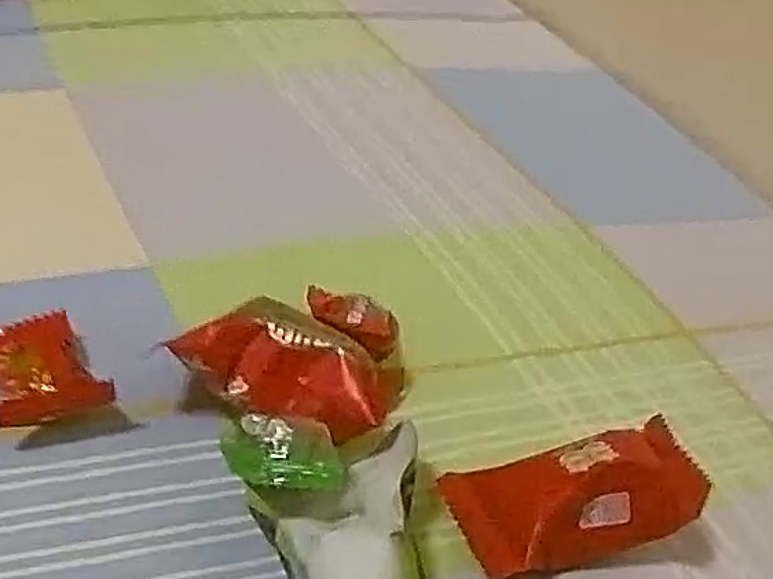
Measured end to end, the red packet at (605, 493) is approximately 6.5 centimeters.
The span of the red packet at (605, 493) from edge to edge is 3.1 centimeters.
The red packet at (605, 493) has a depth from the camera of 26.0 centimeters.
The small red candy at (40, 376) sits 27.1 centimeters from the camera.
